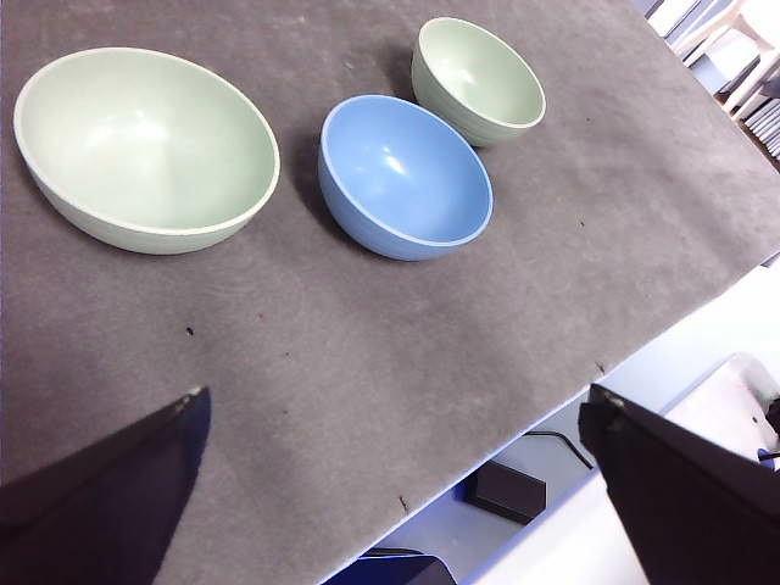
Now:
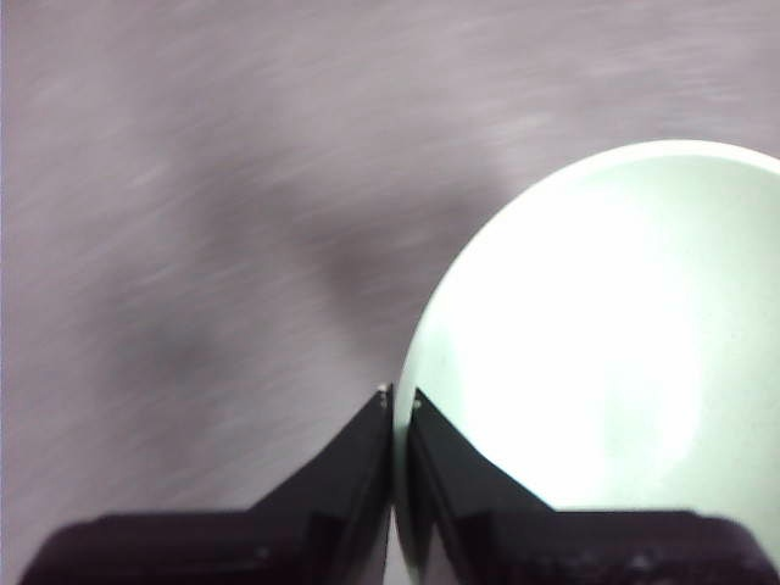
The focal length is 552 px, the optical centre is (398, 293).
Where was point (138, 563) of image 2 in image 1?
on the gripper
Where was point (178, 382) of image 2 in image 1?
out of view
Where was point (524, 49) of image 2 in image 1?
out of view
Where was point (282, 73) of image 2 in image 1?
out of view
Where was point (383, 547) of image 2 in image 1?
on the gripper
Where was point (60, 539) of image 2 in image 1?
on the gripper
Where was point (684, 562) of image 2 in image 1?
on the gripper
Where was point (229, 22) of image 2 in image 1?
out of view
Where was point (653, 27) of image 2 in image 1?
out of view
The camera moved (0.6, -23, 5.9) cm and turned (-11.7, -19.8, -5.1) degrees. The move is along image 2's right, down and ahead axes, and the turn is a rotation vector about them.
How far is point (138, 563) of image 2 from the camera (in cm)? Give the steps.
In image 1: it moves with the camera, so can't triangulate
Estimated depth: about 5.2 cm
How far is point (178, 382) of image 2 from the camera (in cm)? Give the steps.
In image 1: out of view, so can't triangulate
Estimated depth: about 30.2 cm
